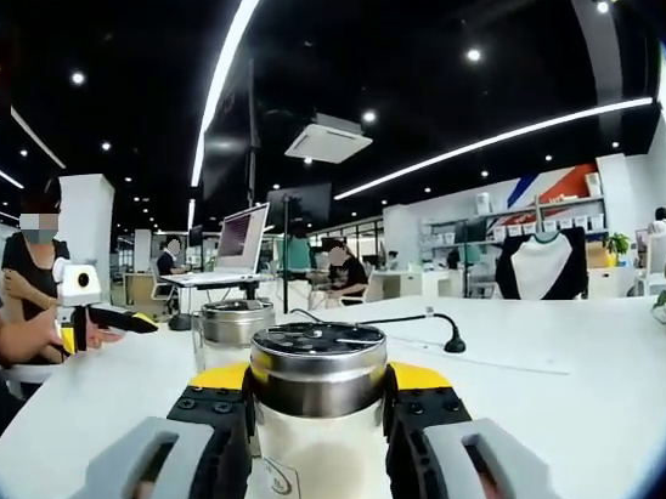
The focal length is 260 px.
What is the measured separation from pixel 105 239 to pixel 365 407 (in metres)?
5.536

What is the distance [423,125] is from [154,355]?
4.058 m

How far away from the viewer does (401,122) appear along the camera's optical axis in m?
3.365

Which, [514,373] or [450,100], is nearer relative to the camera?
[514,373]

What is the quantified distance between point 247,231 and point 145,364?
0.627m

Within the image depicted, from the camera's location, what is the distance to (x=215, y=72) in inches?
64.32

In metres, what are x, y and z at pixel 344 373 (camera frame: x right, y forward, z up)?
(0.004, 0.083, -0.044)

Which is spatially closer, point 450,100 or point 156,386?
point 156,386

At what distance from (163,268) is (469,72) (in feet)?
15.994

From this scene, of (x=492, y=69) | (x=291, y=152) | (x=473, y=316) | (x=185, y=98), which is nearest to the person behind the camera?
(x=473, y=316)

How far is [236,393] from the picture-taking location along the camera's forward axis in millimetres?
76

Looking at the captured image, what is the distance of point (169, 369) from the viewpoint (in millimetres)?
283

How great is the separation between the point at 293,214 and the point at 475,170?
14.220ft

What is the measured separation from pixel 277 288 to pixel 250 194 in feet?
4.747

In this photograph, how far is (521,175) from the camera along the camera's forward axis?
3992mm

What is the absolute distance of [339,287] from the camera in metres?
2.563

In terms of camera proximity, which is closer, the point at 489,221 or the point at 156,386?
the point at 156,386

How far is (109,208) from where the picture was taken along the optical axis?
374.0 centimetres

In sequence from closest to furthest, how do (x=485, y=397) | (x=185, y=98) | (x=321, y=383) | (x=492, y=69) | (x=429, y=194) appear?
(x=321, y=383) < (x=485, y=397) < (x=492, y=69) < (x=185, y=98) < (x=429, y=194)

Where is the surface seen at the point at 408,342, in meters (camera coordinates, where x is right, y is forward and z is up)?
(0.142, 0.439, -0.172)

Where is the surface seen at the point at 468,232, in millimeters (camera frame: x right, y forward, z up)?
(1996, 3411, 251)

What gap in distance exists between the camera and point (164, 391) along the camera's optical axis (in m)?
0.218

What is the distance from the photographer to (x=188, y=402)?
0.214 ft
